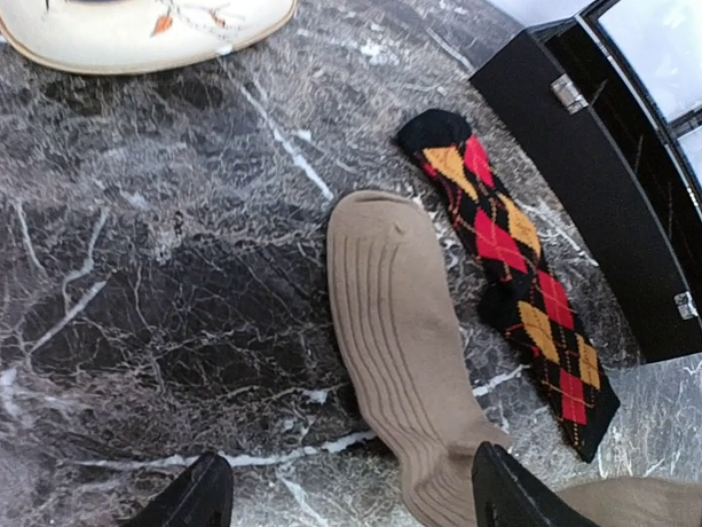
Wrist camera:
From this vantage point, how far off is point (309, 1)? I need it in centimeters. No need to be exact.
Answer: 26 cm.
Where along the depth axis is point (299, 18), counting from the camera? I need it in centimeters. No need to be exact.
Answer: 24 cm.
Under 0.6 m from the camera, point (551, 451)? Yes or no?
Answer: Yes.
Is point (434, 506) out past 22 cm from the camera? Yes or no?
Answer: No.
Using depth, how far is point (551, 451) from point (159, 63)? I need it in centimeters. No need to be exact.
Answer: 33 cm.
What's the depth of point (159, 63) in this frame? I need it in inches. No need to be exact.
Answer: 6 in.
